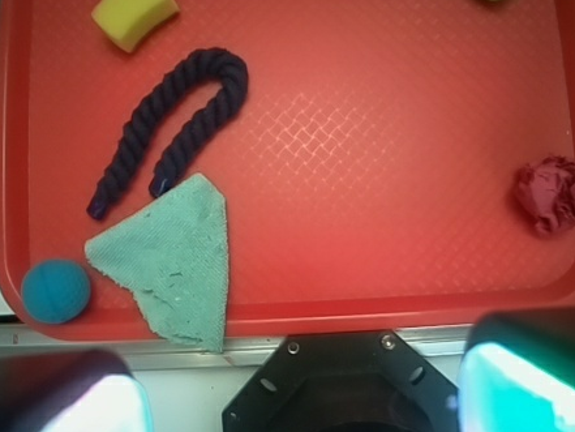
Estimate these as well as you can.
Could you estimate how far point (x=235, y=65) is from the camera, in centimetres? -> approx. 30.5 cm
At which pixel can you see the red paper, and how far away, in centimetres? -> (x=560, y=195), 27.7 cm
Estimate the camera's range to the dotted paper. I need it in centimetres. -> not in the image
